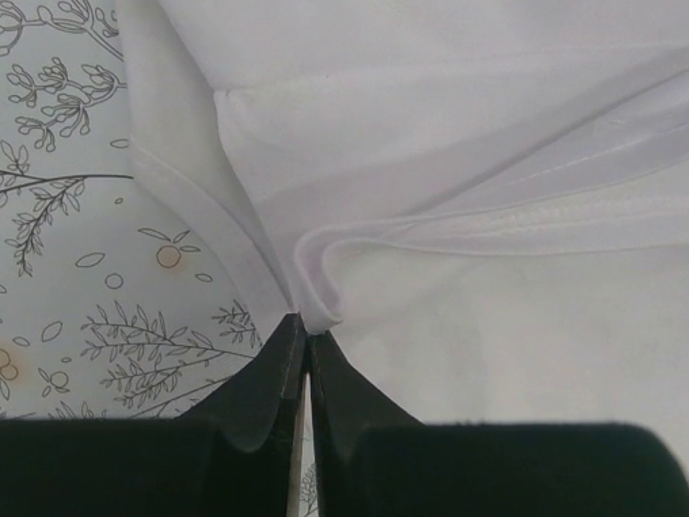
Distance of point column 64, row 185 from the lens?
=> 0.18m
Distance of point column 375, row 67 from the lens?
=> 0.17m
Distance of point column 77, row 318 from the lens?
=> 0.19m
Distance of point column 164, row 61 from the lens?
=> 0.17m
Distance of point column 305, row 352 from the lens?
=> 0.12m
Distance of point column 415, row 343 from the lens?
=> 0.19m
